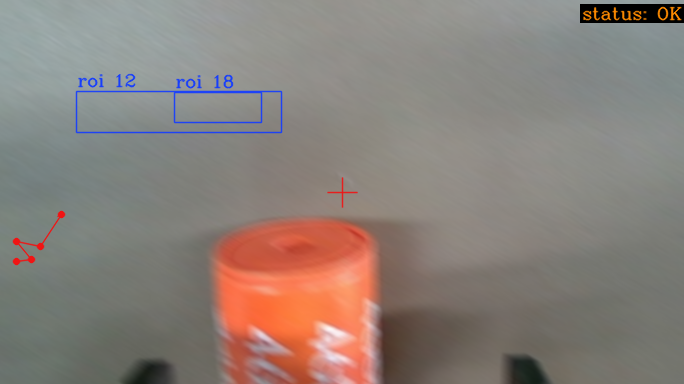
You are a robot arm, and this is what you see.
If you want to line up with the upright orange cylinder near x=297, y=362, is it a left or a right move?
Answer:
left
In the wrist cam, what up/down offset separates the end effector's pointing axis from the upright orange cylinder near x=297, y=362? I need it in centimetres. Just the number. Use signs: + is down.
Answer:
-0.8
